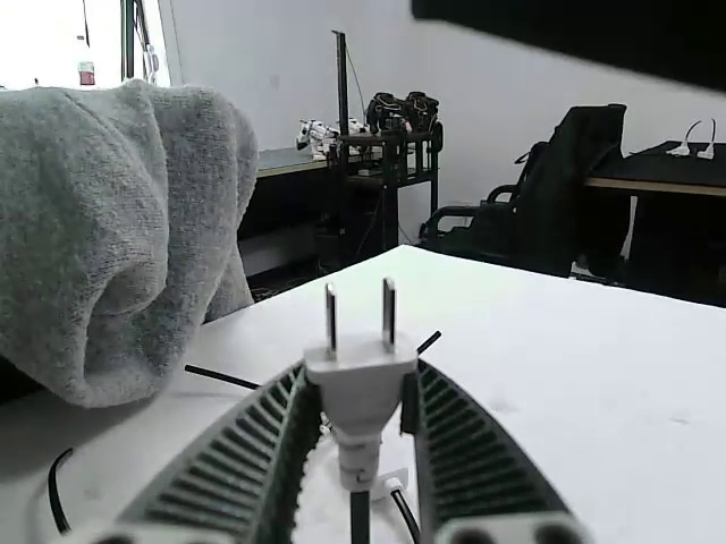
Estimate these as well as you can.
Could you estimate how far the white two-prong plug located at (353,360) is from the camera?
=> 12.0 cm
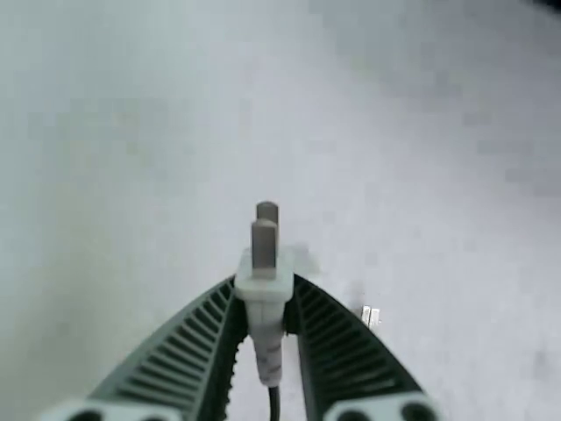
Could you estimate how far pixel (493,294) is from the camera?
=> 26.5 cm
